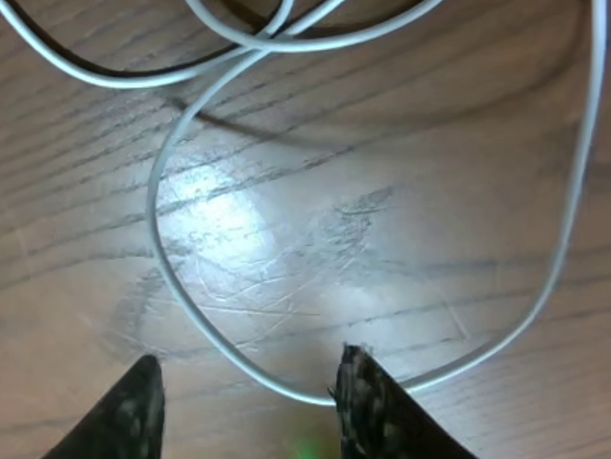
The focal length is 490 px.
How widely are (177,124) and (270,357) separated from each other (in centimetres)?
10.2

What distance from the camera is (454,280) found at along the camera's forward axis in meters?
0.18

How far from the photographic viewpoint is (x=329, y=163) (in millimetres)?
155

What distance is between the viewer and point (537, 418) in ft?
0.75

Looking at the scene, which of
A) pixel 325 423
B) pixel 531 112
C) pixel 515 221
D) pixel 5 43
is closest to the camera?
pixel 5 43

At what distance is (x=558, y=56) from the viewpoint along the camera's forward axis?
14.4 cm

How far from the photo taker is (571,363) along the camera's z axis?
8.31 inches

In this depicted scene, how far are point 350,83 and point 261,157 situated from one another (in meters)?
0.03

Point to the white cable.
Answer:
[157, 234]

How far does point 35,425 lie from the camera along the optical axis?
211 millimetres

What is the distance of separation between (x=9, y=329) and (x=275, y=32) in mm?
151

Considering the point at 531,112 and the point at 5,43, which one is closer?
the point at 5,43

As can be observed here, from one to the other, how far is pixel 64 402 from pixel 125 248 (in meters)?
0.09

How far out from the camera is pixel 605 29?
140 millimetres

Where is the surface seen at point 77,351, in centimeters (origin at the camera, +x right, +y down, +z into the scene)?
(-9.2, 4.9, 18.9)

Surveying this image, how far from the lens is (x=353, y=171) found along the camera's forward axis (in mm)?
157

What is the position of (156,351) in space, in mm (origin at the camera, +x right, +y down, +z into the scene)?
(-60, 49, 192)

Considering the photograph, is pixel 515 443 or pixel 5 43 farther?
pixel 515 443
